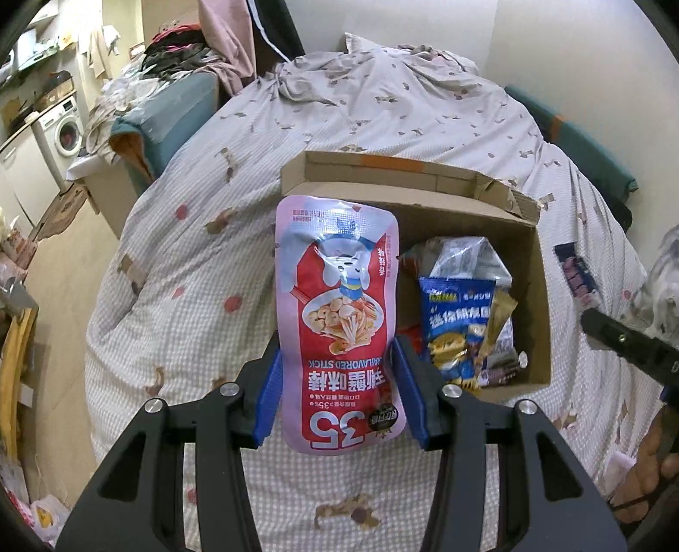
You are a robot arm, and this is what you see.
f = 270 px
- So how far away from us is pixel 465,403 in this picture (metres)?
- Approx. 0.068 m
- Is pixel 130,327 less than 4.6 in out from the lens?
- No
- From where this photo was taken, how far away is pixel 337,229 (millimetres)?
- Approx. 108 mm
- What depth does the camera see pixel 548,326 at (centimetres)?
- Approx. 21.4 cm
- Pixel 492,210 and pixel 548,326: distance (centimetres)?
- Approx. 14.6 cm
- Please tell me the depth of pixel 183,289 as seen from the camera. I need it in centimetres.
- Approx. 32.0 cm
